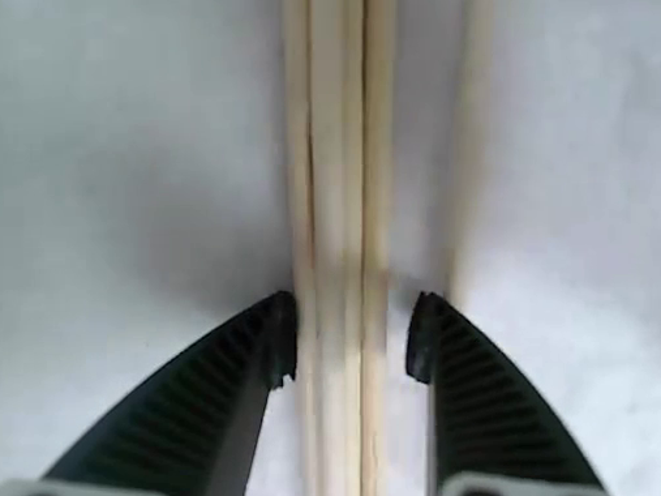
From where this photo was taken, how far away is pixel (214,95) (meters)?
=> I'd say 0.129 m.
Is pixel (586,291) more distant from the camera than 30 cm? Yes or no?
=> No
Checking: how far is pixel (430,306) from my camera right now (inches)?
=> Looks like 5.1 in.
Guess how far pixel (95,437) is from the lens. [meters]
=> 0.092 m, roughly.
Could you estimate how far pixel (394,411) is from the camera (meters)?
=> Somewhere near 0.146 m.
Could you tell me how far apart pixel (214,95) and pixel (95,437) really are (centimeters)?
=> Roughly 7.4 cm in a straight line.
